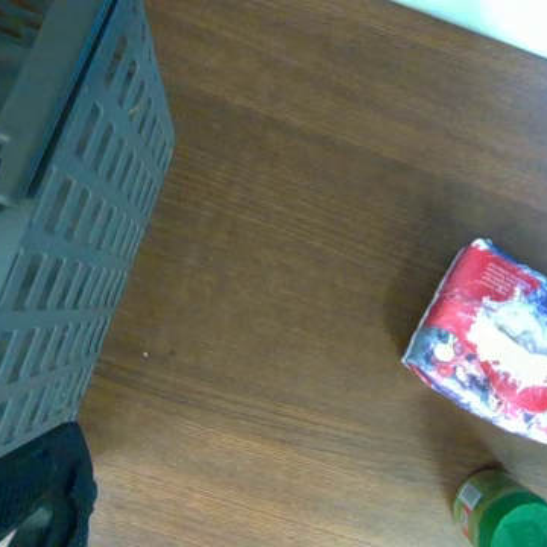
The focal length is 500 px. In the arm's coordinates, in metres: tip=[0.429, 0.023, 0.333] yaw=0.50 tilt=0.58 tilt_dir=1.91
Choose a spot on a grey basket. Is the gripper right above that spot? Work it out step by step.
Grey basket: at (11, 137)
Going straight down, the gripper lands at: (295, 356)
Error right in the image ≈ -0.104 m
Error up in the image ≈ 0.087 m
Image right, in the arm's axes = (cos(yaw), sin(yaw)) = (cos(0.50), sin(0.50)) = (0.878, 0.479)
Image up, in the arm's axes = (-sin(yaw), cos(yaw)) = (-0.479, 0.878)
Move = error right × image right + error up × image up = -0.104 × (0.878, 0.479) + 0.087 × (-0.479, 0.878) = (-0.133, 0.027) m
Goal = tip + move = (0.429, 0.023) + (-0.133, 0.027) = (0.296, 0.050) m
Distance to move = √((-0.133)² + 0.027²) = 0.136 m
Lined up (within 0.02 m)? 0.136 ≥ 0.02, so no
